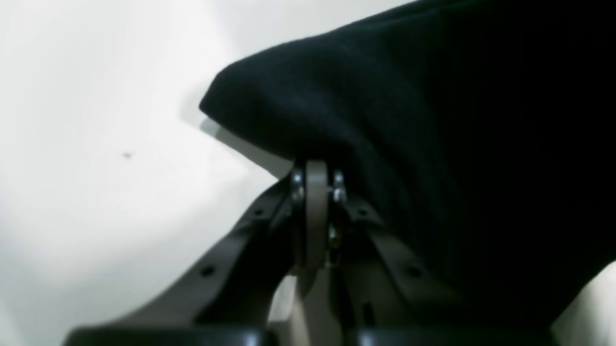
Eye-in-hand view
Seen from the camera, the surface at (192, 226) lies at a depth of eleven centimetres.
The estimated depth of the surface at (12, 76) from the camera is ten centimetres.
The camera's distance to the surface at (17, 226) comes out to ten centimetres.
The z-distance from the camera to the surface at (280, 124) is eleven centimetres.
The distance of the surface at (280, 124) from the surface at (192, 226) is about six centimetres.
